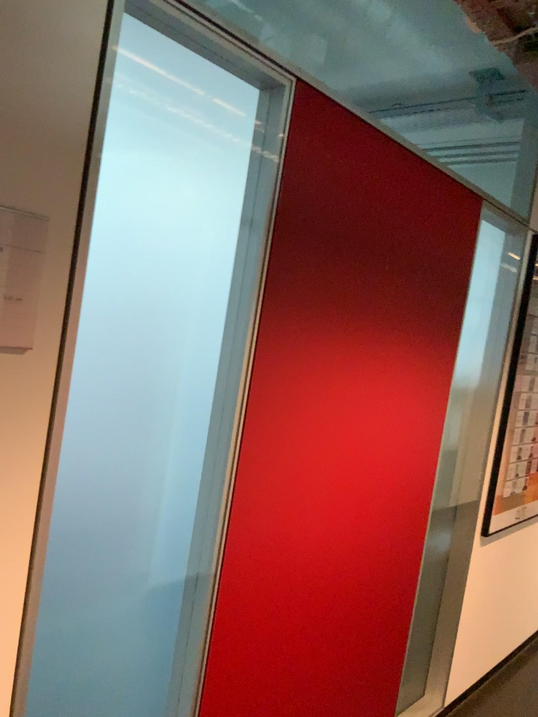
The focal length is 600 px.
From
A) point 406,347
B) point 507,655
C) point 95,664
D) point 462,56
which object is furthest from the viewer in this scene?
point 507,655

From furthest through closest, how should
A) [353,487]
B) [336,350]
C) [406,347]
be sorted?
1. [406,347]
2. [353,487]
3. [336,350]

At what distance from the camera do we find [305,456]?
5.23 ft

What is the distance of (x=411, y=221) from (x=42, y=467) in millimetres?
1301

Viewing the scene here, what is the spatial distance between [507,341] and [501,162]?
30.3 inches

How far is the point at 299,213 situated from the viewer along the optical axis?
4.74 feet

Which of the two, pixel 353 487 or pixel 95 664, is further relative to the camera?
pixel 353 487

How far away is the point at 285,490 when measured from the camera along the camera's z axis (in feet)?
5.10

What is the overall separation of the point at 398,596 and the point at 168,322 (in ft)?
4.58

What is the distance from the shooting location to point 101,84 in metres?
1.00

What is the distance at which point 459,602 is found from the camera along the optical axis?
256 cm

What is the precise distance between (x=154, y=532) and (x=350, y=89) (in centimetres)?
274

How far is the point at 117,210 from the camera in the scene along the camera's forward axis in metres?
1.17

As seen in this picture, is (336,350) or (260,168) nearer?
(260,168)

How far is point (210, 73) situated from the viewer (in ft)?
4.23

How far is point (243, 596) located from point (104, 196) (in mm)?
1004

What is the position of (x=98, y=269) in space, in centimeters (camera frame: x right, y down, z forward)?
(-33, -16, 115)

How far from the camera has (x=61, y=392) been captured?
1.03m

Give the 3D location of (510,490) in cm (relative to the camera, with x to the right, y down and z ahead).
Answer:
(110, 64, 273)

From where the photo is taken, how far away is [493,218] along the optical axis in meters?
2.50

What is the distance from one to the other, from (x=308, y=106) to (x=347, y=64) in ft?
6.37

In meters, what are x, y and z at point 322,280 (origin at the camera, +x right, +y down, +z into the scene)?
(0.14, -0.18, 1.54)

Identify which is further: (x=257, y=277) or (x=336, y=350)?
(x=336, y=350)
